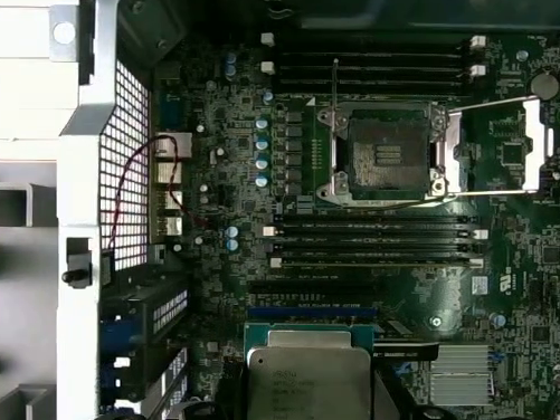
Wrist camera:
Where in the image can you see the bare cpu socket? If something is missing from the image, reply "unknown".

column 388, row 153

Tell me how far into the scene pixel column 409, row 278 sits, measured from the camera. Measure in mm.

320mm.

Tell me the distance between the camera and the motherboard located at column 511, row 320. Measure in mm. If something is missing from the image, reply "unknown".

318mm.

